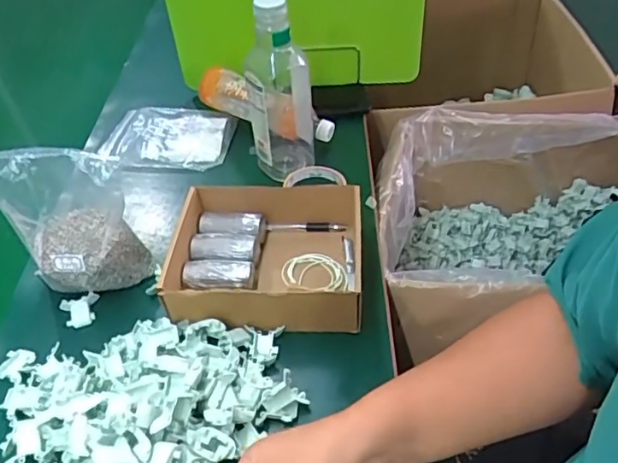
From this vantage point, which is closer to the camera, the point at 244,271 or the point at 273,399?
the point at 273,399

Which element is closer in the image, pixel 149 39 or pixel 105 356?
pixel 105 356

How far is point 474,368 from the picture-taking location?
17.40 inches

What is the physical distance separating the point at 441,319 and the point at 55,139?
3.346ft

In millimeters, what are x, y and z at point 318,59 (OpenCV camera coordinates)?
(16, -283, 949)

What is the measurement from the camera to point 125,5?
1342 mm

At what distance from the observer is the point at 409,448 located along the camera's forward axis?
0.44 metres

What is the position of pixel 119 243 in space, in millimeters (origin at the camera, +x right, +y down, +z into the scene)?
(-212, 14, 659)

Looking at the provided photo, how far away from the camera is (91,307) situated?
67.4 cm

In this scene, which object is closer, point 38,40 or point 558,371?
point 558,371

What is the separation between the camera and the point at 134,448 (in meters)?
0.51

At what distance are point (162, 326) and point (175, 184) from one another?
259 mm

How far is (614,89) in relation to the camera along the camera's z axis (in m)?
0.98

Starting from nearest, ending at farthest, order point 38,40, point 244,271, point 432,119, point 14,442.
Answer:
1. point 14,442
2. point 244,271
3. point 432,119
4. point 38,40

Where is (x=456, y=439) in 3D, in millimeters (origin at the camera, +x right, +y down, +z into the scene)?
(116, 163, 448)

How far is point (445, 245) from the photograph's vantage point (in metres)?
1.06

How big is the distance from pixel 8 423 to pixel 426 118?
28.00 inches

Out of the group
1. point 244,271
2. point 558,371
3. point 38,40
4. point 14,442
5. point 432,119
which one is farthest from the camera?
point 38,40

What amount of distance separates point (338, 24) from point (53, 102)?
78.5 cm

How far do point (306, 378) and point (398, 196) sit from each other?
0.34m

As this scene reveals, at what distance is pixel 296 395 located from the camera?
0.56 m

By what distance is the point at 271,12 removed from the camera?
26.74 inches

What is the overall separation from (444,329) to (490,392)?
0.28m
